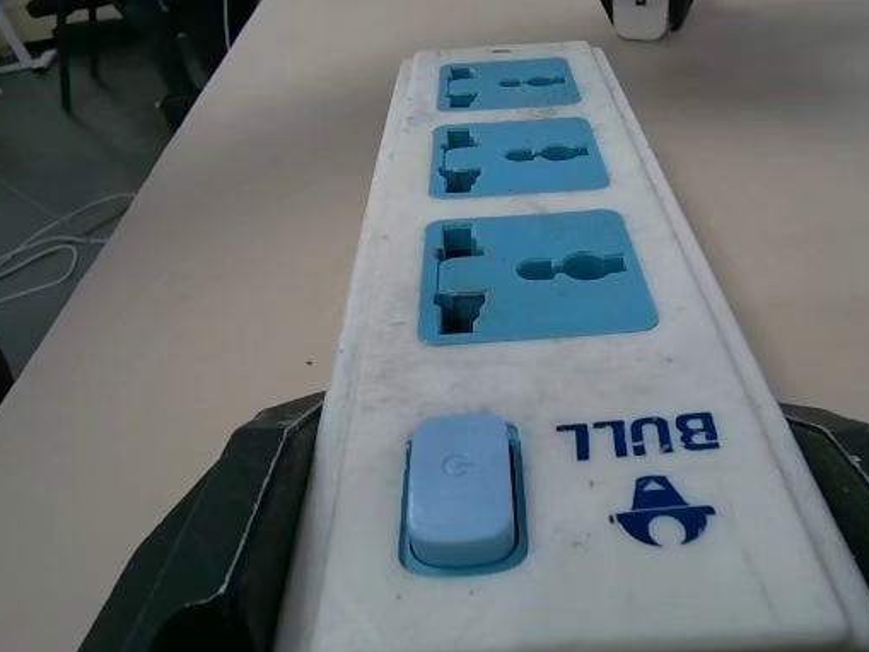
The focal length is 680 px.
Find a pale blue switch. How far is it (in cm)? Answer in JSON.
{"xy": [458, 511], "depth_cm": 6.5}
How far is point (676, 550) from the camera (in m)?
0.064
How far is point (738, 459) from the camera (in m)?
0.071
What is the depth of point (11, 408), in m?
0.150
